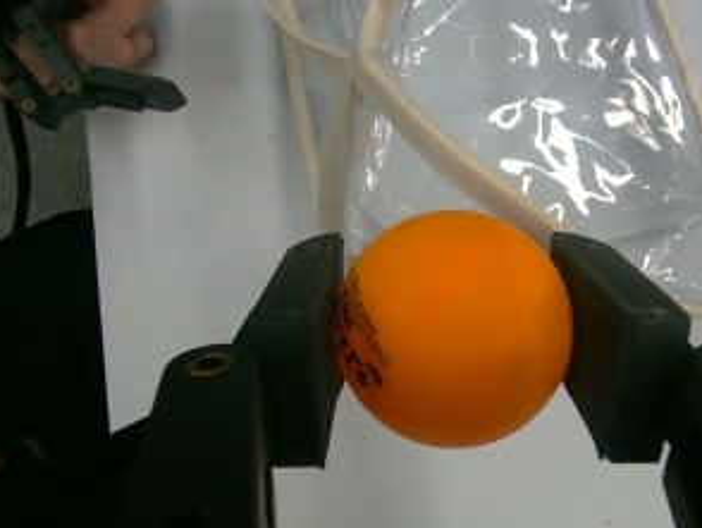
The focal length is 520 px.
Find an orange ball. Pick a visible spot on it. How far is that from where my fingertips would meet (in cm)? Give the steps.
Where the fingertips would meet: at (450, 316), depth ≈ 11.2 cm
Orange ball: at (454, 316), depth ≈ 8.4 cm
Ahead = object depth - fingertip depth = 8.4 - 11.2 = -2.8 cm
Right of the fingertips ≈ -0.2 cm
Down from the fingertips ≈ -0.2 cm
Distance = √(ahead² + right² + down²) = √((-2.8)² + (-0.2)² + (-0.2)²) = 2.8 cm
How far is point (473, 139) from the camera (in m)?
0.33
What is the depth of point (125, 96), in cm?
25.4
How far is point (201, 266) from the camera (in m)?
0.34
